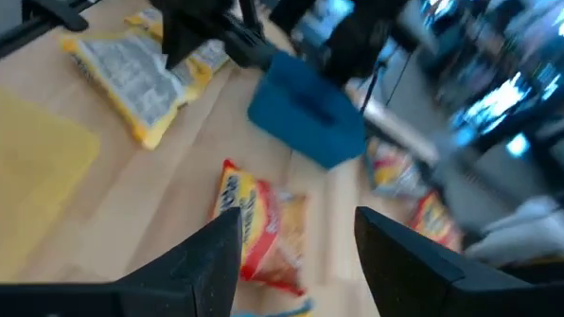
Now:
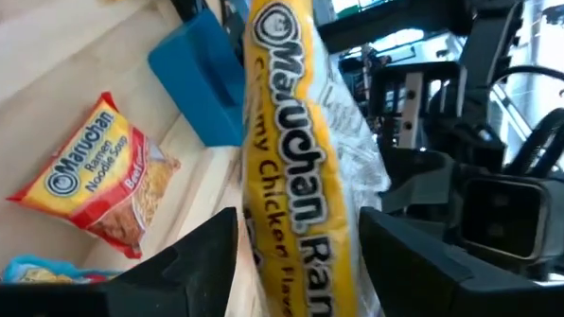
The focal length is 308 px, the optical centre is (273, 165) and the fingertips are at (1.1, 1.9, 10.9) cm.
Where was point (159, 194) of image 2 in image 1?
[300, 230]
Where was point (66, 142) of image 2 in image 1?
[212, 211]
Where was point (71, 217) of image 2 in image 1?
[237, 272]
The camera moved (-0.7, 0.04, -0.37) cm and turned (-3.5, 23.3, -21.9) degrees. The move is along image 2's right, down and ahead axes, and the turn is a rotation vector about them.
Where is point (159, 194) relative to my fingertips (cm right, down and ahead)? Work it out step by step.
Same point in image 1: (300, 230)
Lens distortion: small
Without the rotation = (300, 230) rotated by (3.5, -23.3, 21.9) degrees = (150, 195)
Shift in x = 150 - 159 = -9 px, too small to triangulate
Depth ~ 32.2 cm
Right of the camera = (x - centre x) * depth / focal length = (159 - 273) * 32.2 / 308 = -11.9 cm
Down from the camera = (y - centre y) * depth / focal length = (194 - 165) * 32.2 / 308 = 3.0 cm
From the fingertips = (right, down, depth) - fingertips = (-11.9, 3.0, 32.2) - (1.1, 1.9, 10.9) = (-13.0, 1.1, 21.3) cm
Would the fingertips close on that exact spot? no
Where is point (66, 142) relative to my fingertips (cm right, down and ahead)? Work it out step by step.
Same point in image 1: (212, 211)
Lens distortion: small, but the shift is too small to rely on once the turn is undone
Depth ~ 26.8 cm
Right of the camera ~ -18.3 cm
Down from the camera ~ -2.1 cm
From the fingertips = (right, down, depth) - fingertips = (-18.3, -2.1, 26.8) - (1.1, 1.9, 10.9) = (-19.4, -4.0, 15.9) cm
Would the fingertips close on that exact spot? no
